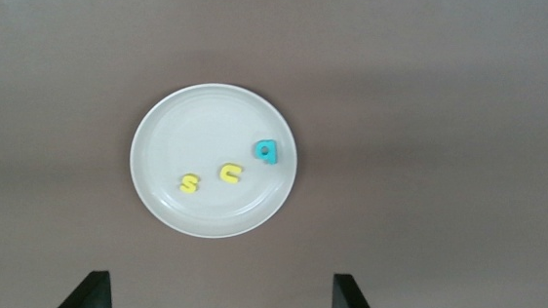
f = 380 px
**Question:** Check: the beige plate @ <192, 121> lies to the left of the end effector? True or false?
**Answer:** true

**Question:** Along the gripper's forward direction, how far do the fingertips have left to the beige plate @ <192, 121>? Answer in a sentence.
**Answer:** In the gripper's forward direction, the gap from the tips to the beige plate @ <192, 121> measures 0.302 metres.

